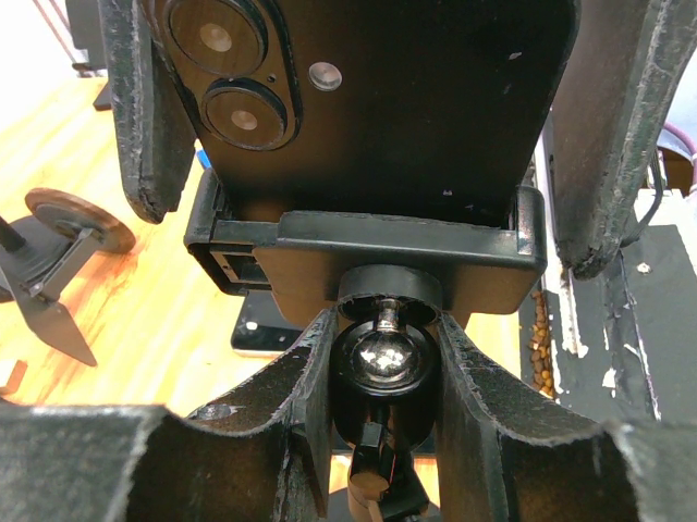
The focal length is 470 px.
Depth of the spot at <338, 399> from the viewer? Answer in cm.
8 cm

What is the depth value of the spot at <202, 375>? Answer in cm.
38 cm

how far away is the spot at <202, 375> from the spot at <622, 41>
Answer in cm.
36 cm

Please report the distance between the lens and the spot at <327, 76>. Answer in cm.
9 cm

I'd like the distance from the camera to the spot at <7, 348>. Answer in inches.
17 in

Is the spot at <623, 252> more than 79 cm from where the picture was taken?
Nope

